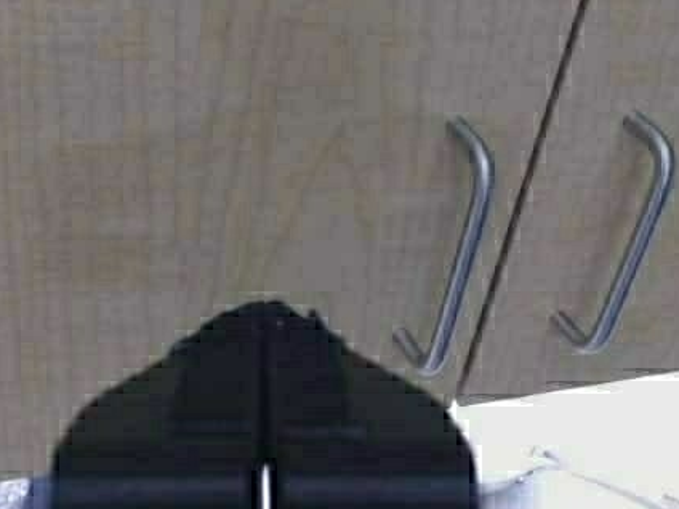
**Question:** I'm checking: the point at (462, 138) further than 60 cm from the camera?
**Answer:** no

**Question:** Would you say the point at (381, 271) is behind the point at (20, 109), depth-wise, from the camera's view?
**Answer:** yes

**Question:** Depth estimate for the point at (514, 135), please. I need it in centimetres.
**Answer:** 39

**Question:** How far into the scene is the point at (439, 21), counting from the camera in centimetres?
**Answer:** 35

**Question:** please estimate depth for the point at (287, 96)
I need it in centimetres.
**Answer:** 35

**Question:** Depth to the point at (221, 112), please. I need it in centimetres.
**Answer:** 34

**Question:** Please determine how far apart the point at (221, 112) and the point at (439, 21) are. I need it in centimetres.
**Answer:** 8

